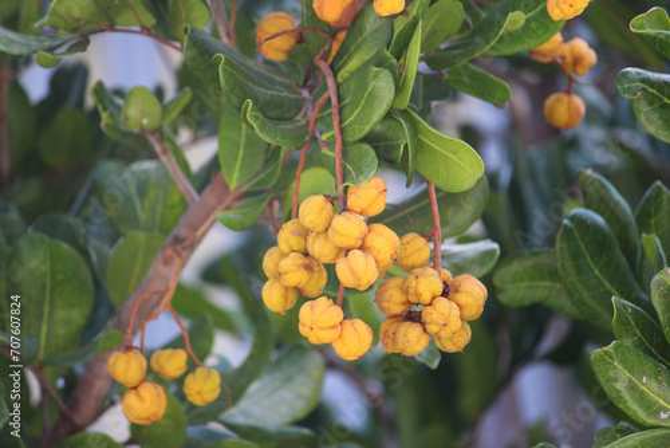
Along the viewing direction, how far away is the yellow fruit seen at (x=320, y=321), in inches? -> 19.4 inches
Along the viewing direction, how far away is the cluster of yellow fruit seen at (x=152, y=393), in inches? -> 22.9 inches
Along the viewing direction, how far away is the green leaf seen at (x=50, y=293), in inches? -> 26.9 inches
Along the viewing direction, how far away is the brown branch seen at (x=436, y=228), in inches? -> 20.6 inches
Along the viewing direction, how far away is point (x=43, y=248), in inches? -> 26.5 inches
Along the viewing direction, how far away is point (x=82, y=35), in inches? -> 23.9 inches
